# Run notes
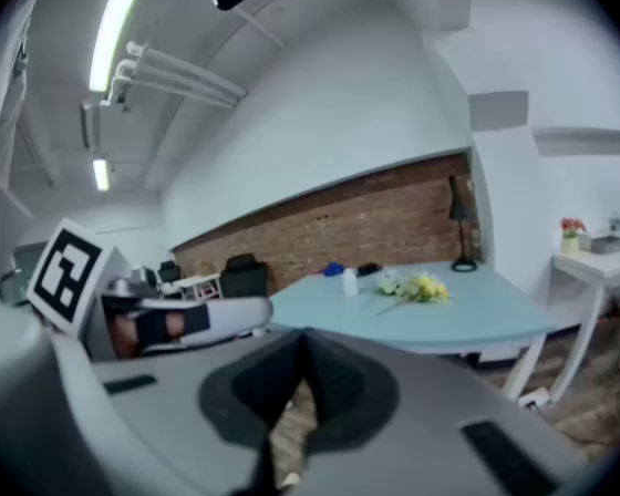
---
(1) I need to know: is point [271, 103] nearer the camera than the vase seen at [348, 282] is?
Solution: no
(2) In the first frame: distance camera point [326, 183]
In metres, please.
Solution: Depth: 1.15 meters.
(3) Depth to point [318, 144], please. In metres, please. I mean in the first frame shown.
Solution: Looks like 1.13 meters.
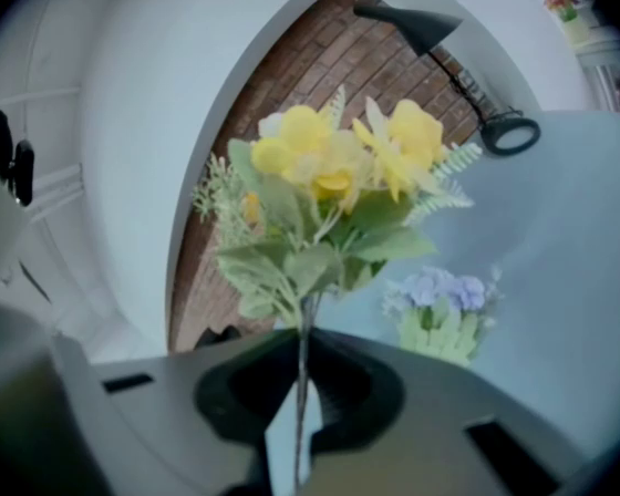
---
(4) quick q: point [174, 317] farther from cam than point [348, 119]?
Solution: yes
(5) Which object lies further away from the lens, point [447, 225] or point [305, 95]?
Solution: Point [305, 95] sits farther back.
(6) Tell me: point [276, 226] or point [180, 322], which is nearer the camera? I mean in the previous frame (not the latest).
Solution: The closer one is point [180, 322].
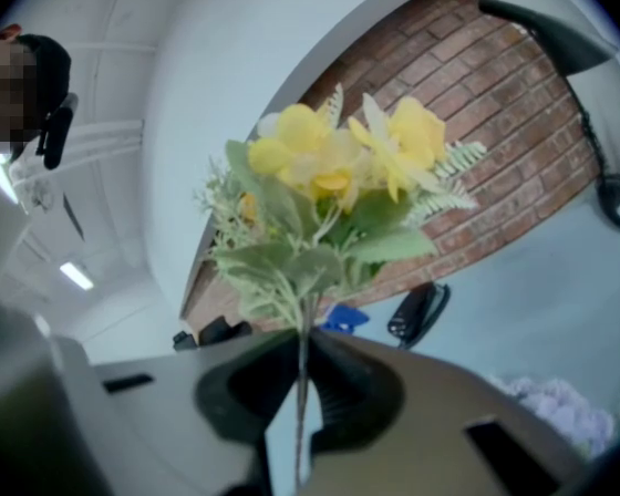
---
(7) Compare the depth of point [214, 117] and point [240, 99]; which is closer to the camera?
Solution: The closer one is point [240, 99].
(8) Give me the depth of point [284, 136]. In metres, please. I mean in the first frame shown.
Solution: Somewhere near 1.27 meters.
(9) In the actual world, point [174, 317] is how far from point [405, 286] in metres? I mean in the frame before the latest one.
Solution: About 2.36 meters.
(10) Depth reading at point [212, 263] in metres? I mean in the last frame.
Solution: The depth is 1.14 meters.
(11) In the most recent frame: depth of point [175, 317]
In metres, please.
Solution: Estimated at 3.19 meters.
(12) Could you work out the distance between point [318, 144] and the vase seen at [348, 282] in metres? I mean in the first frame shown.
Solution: They're about 1.02 meters apart.
